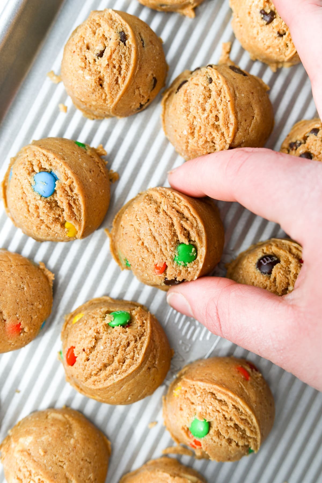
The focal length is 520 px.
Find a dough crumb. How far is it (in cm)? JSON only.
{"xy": [177, 450], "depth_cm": 21.0}
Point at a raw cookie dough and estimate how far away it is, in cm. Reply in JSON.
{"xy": [216, 110], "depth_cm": 18.8}
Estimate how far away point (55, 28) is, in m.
0.209
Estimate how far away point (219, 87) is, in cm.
18.8
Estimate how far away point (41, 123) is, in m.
0.208
